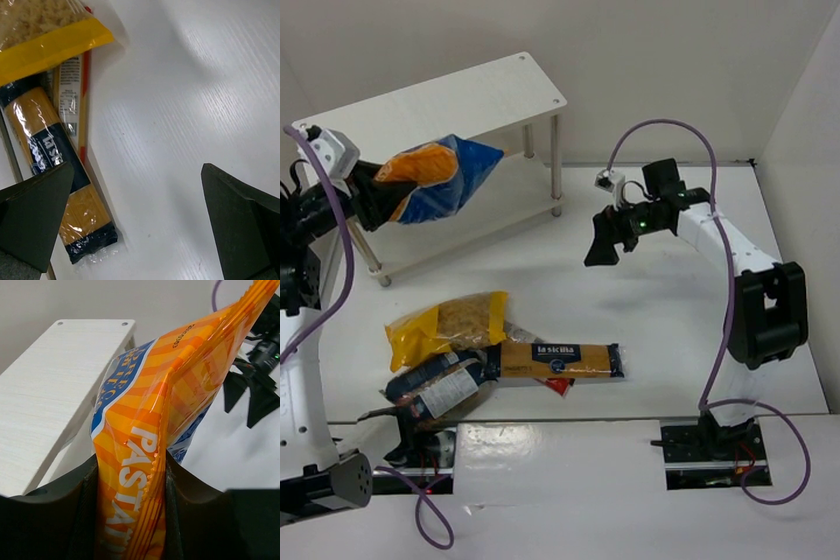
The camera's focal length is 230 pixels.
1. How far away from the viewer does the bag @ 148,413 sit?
9.2cm
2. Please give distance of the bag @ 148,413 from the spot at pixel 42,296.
54.9cm
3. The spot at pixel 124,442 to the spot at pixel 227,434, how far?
63.1cm
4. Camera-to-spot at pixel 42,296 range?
51.2cm
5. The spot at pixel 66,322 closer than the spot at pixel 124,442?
no
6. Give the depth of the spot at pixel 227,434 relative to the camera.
66.3cm
